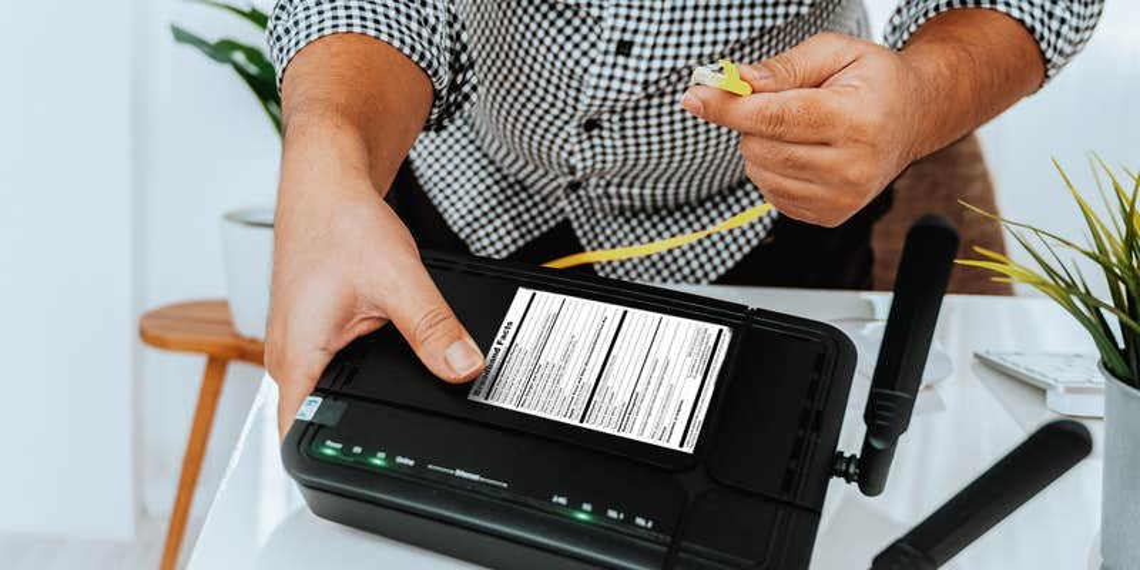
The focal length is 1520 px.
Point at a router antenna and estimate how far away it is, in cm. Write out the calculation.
Pixel: (904, 351)
Endpoints: (864, 493), (941, 217)
Span in the image = √((941 - 864)² + (493 - 217)²) = 287 px
Real span ≈ 12.7 cm
Distance = focal length × real span / span in the image = 1520 × 12.7 / 287 = 67.3 cm
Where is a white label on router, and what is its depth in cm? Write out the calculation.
Pixel: (604, 368)
Endpoints: (488, 351), (716, 382)
Span in the image = √((716 - 488)² + (382 - 351)²) = 230 px
Real span ≈ 10.7 cm
Distance = focal length × real span / span in the image = 1520 × 10.7 / 230 = 70.7 cm
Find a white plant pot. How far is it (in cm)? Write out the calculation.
Pixel: (248, 267)
Endpoints: (248, 208), (250, 335)
Span in the image = √((250 - 248)² + (335 - 208)²) = 127 px
Real span ≈ 13.4 cm
Distance = focal length × real span / span in the image = 1520 × 13.4 / 127 = 160.4 cm
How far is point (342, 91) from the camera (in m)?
0.826
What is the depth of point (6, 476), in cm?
187.6
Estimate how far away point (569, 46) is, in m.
0.987
